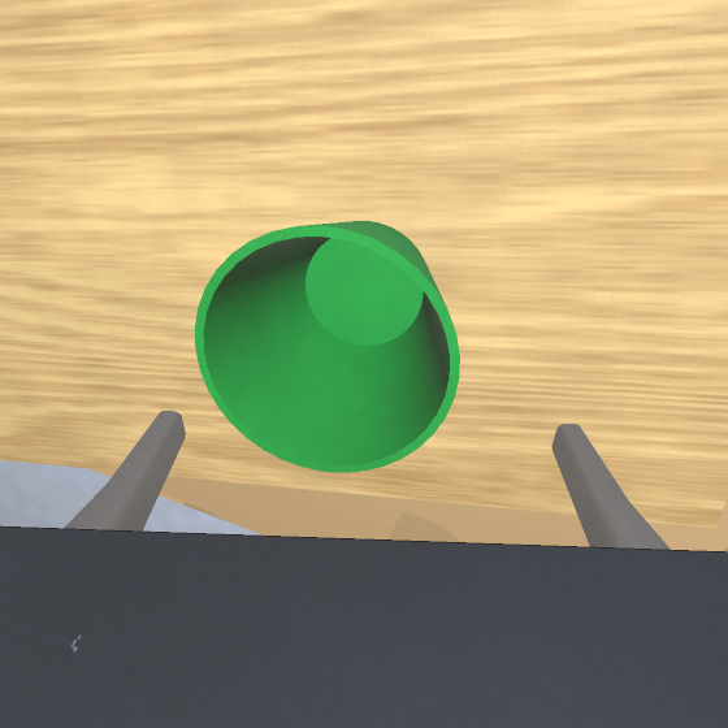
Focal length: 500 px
Is distance camera to the cup near <329, 345> smaller than 0.5 m? True or false? true
Let me know the depth of pixel <421, 401>. (Unit: metres) 0.175 m
Find the distance between pixel <421, 43> and the camera. (Unit: metres) 0.182 m
the depth at pixel <407, 354>? (Unit: metres) 0.210 m
Which is nearer in depth, pixel <79, 3> or pixel <381, 489>? pixel <79, 3>
